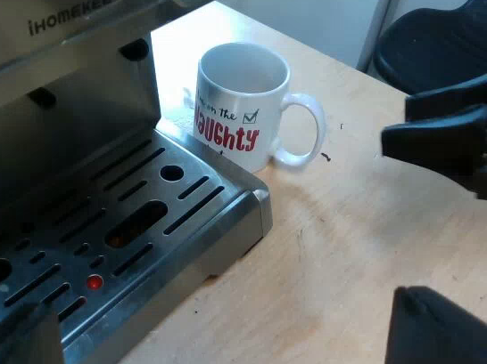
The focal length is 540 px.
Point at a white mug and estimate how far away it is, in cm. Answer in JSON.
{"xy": [239, 103], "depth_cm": 44.5}
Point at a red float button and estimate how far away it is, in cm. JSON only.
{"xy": [94, 282], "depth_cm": 35.1}
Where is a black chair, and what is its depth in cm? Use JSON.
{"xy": [433, 41], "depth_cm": 104.4}
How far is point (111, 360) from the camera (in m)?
0.351
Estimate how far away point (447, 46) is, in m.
1.033
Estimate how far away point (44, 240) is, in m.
0.369
